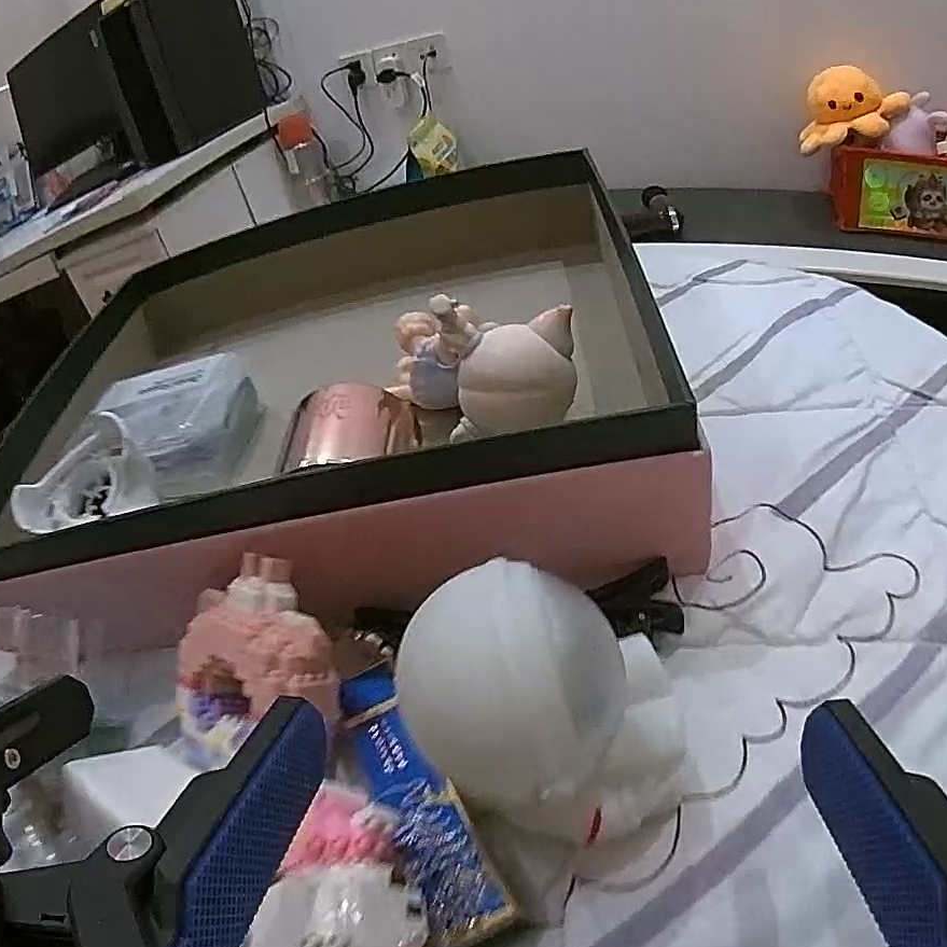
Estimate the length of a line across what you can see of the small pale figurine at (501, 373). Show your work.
True size ≈ 3.8 cm
Opposite edges: (458, 380), (573, 363)
Apparent size = sqrt((573 - 458)^2 + (380 - 363)^2) = 116 px
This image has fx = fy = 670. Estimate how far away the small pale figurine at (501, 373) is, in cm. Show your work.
Distance from the camera = focal length * true size / apparent size = 670 * 3.8 / 116 = 21.9 cm
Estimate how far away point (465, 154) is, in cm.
123.5
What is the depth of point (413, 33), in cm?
104.3
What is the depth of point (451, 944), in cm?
12.0
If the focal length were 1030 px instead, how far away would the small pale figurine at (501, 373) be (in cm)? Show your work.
Distance from the camera = focal length * true size / apparent size = 1030 * 3.8 / 116 = 33.7 cm
